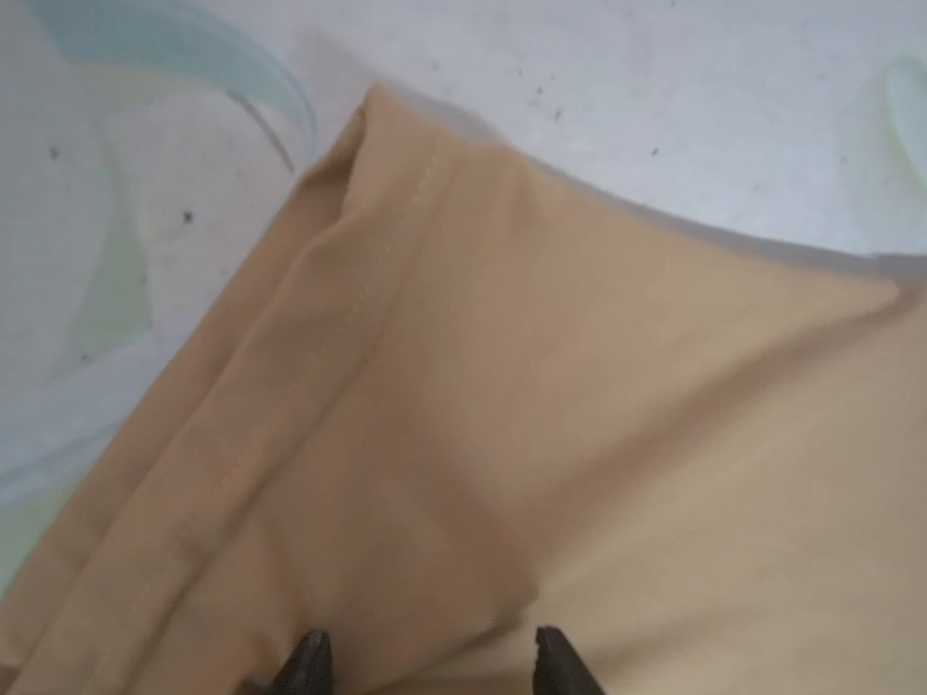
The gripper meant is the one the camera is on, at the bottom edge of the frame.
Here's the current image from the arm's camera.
How much do the fingers need to go left or right to get in line with the tan cloth at (x=501, y=412) in cm? Use signs: + is right. Answer: 1.5
Tool tip moves 7 centimetres along its heading. Still short of the tan cloth at (x=501, y=412) afterwards? Answer: No
